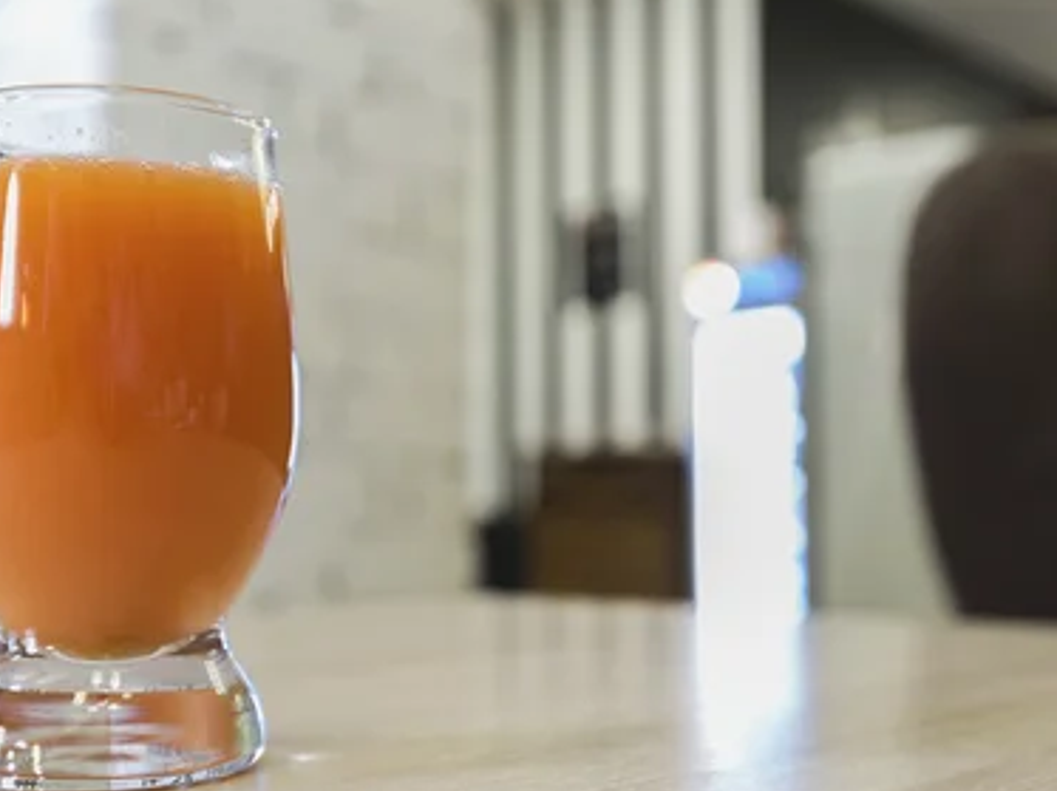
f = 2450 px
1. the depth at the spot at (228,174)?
45.7cm
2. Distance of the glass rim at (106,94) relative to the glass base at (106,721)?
11.3cm
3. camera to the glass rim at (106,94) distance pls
44.3cm
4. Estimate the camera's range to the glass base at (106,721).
42.5cm
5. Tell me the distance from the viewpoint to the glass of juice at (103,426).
43.2cm
